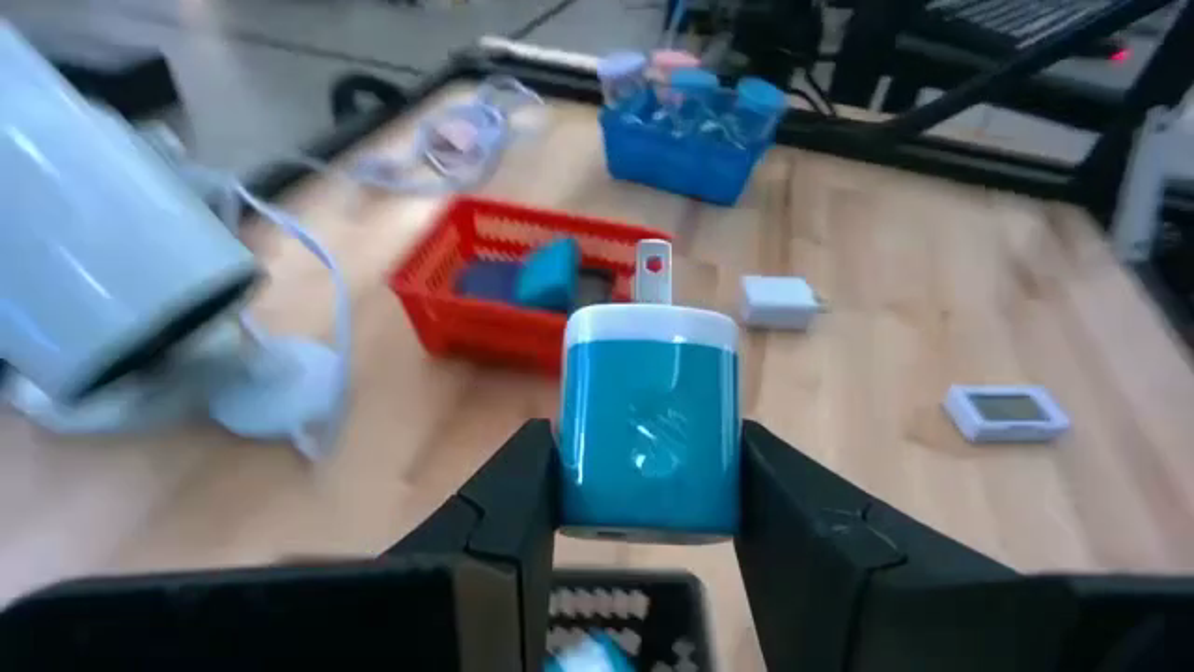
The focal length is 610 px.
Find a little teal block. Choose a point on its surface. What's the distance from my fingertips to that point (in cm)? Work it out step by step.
Where the fingertips would meet: pixel (658, 447), depth: about 11.0 cm
Little teal block: pixel (545, 290), depth: about 36.4 cm
Forward = object depth - fingertip depth = 36.4 - 11.0 = 25.4 cm
Right of the fingertips: about -4.4 cm
Down from the fingertips: about -5.0 cm
Straight-line distance = sqrt(forward^2 + right^2 + down^2) = sqrt(25.4^2 + (-4.4)^2 + (-5.0)^2) = 26.3 cm
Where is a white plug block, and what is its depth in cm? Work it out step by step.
Location: (780, 305)
Edge pixels: (741, 303), (818, 303)
Size in the image = 818 - 741 = 77 px
Physical size: about 5.3 cm
Distance from the camera = focal length * physical size / size in the image = 610 * 5.3 / 77 = 42.0 cm
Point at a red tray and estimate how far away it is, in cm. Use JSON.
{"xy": [491, 333], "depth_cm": 35.0}
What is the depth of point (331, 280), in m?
0.425
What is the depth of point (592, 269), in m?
0.407
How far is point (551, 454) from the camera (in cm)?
9.2
